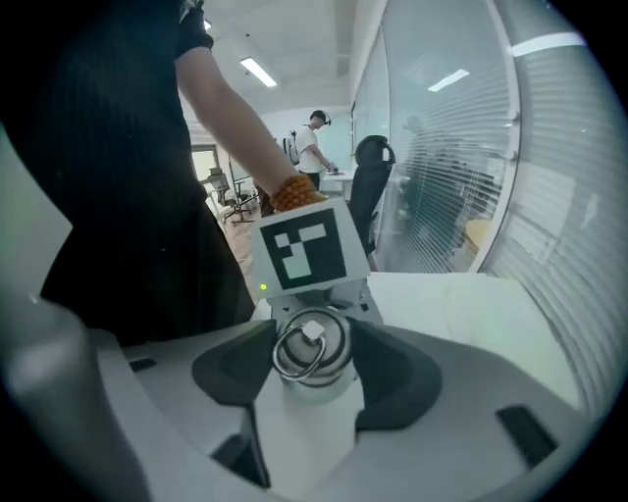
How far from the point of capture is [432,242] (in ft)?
2.00

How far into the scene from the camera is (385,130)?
39.84 inches

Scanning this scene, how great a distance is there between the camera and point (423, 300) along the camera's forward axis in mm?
244

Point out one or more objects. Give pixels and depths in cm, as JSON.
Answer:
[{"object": "round silver lid", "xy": [311, 342], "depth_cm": 8.3}]

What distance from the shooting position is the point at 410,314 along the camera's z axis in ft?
0.74

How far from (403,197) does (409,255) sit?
40.0 cm

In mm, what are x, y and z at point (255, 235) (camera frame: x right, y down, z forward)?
(-40, -9, 98)

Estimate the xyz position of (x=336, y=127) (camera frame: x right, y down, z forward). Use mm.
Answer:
(534, -2950, 2984)

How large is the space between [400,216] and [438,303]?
0.90 m

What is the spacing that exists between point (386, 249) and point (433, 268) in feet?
2.26

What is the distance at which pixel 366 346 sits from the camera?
0.07m

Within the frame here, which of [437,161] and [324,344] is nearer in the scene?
[324,344]

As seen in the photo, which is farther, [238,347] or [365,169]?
[365,169]

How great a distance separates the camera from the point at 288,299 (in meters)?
0.14

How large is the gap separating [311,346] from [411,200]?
1001 millimetres

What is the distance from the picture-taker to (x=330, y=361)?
0.259ft

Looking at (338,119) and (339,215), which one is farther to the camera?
(338,119)

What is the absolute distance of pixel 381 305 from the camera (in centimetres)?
25.0
